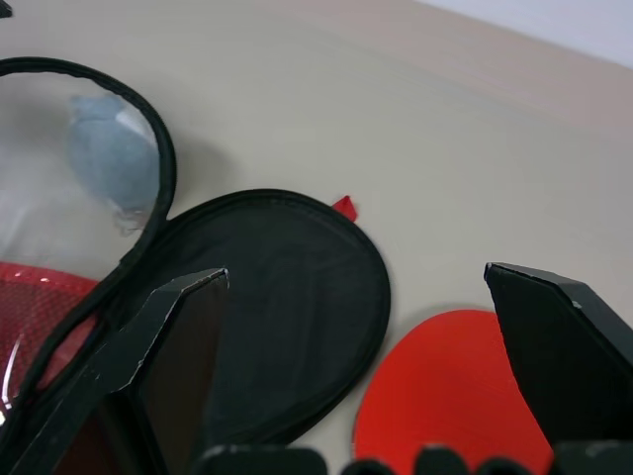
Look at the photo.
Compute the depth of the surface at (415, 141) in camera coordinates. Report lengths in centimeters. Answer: 38.6
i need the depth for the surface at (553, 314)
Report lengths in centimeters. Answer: 7.6
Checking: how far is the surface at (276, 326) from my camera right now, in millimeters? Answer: 266
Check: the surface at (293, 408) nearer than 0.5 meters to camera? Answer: Yes
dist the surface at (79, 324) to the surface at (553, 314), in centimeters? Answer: 26.7
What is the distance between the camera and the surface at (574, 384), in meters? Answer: 0.069
